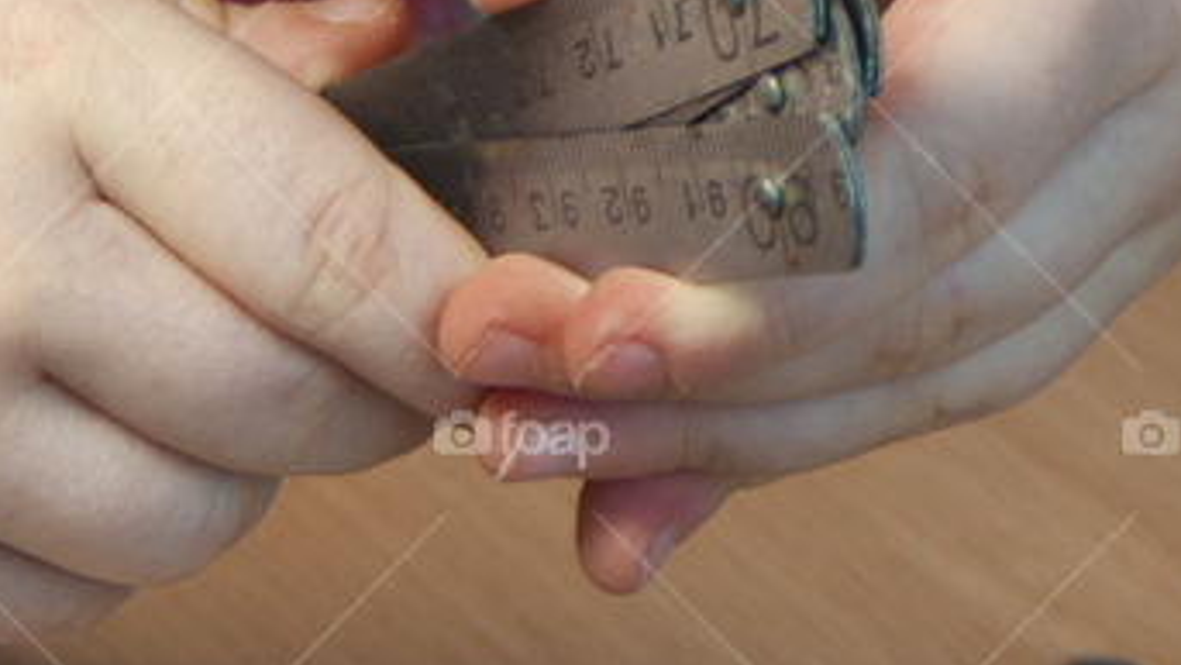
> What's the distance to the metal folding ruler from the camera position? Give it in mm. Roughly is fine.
493 mm
